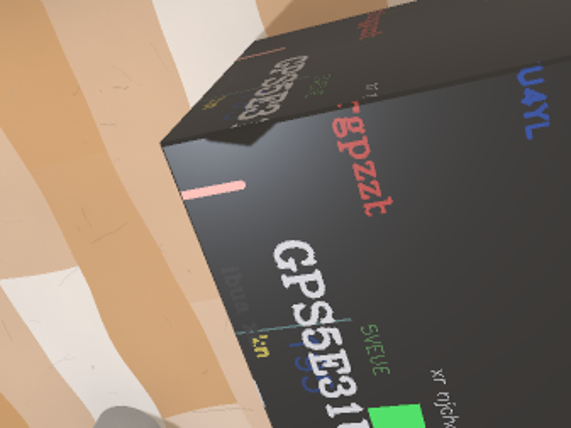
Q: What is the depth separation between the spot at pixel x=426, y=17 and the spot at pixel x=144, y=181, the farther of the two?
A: 0.07 m
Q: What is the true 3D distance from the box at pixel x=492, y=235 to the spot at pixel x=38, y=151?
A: 0.18 m
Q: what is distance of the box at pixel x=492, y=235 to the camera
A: 0.13 m
